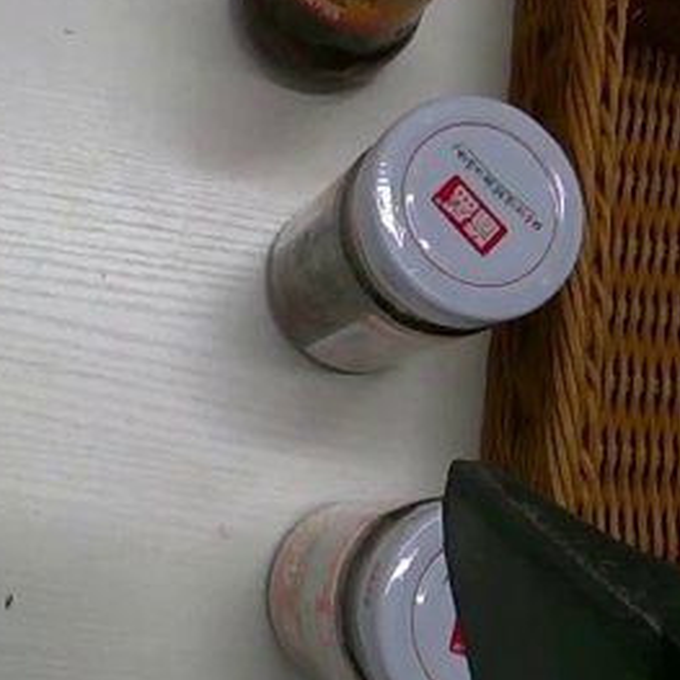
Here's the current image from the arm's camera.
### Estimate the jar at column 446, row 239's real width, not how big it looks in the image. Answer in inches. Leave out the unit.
2.2

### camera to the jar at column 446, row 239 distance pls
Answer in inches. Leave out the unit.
10.2

